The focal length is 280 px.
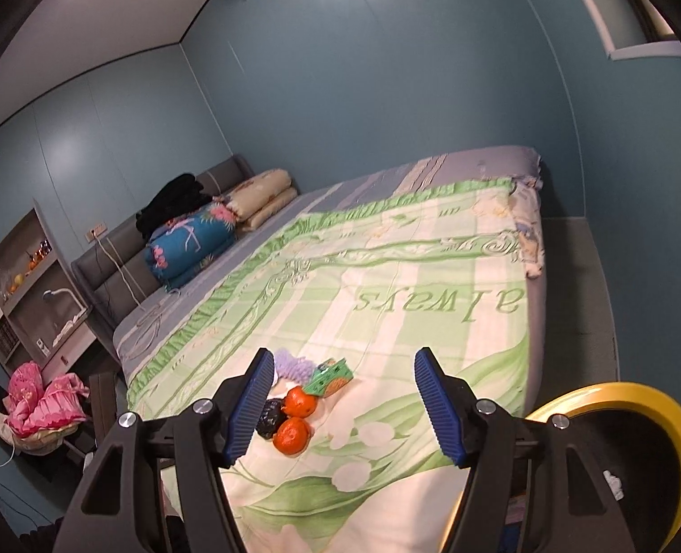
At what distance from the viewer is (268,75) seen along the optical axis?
1661 mm

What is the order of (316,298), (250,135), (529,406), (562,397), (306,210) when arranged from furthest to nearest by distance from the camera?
(250,135)
(306,210)
(316,298)
(529,406)
(562,397)

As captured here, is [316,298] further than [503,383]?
Yes

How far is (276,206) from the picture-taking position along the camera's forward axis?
6.631ft

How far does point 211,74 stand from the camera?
188.4cm

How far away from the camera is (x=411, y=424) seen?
0.308m

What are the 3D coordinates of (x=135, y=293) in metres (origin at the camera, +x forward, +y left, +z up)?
(1.627, 1.523, -0.117)

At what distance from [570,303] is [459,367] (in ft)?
2.796

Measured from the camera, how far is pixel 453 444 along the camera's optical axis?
0.071 metres

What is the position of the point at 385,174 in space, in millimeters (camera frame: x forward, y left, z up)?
(1580, -273, 623)

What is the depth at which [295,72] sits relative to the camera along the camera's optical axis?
155.0cm

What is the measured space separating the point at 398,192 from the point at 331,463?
110.1cm

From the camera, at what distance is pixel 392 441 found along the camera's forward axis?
29.8cm

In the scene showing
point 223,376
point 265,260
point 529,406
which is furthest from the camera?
point 265,260

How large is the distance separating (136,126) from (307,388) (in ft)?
8.649

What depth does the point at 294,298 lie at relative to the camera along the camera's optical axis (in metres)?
0.738

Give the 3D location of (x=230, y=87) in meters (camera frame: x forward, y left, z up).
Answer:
(1.898, 0.996, 1.707)

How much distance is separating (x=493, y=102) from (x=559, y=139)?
1.351 ft

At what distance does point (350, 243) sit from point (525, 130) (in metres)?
1.178

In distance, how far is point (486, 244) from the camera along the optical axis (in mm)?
541

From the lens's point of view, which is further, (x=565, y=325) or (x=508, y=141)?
(x=508, y=141)

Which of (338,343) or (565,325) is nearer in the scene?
(338,343)

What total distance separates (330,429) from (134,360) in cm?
107.8
